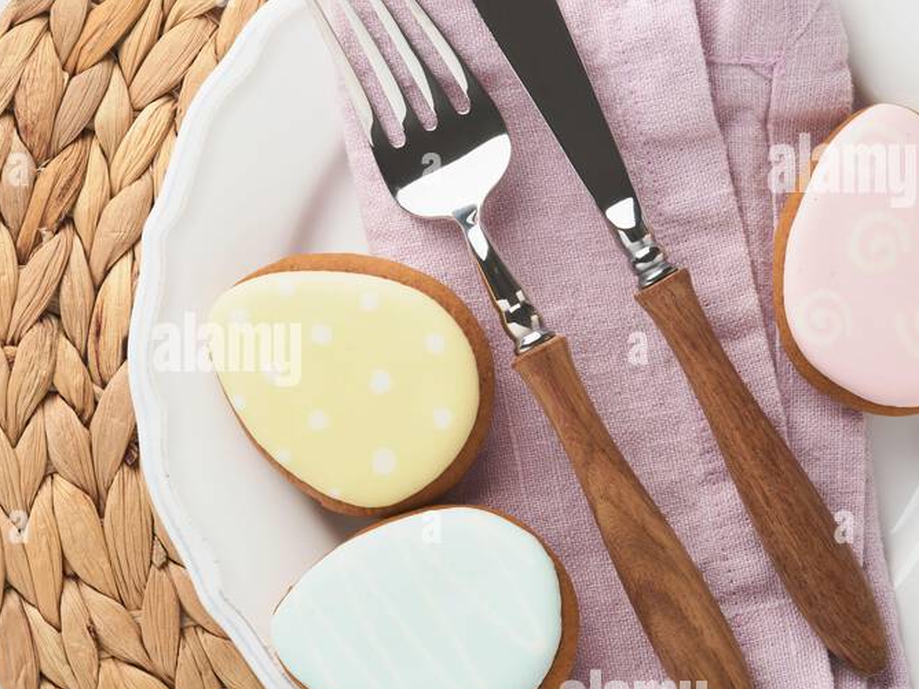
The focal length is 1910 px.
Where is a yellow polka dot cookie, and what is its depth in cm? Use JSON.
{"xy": [357, 380], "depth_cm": 44.1}
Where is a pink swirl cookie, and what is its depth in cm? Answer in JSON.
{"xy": [893, 268], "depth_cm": 43.5}
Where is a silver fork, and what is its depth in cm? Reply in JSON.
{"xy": [538, 355], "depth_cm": 43.9}
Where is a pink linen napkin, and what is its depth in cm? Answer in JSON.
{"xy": [698, 168], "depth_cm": 44.9}
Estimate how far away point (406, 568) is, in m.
0.440
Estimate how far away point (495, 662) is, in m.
0.436
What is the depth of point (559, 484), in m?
0.454
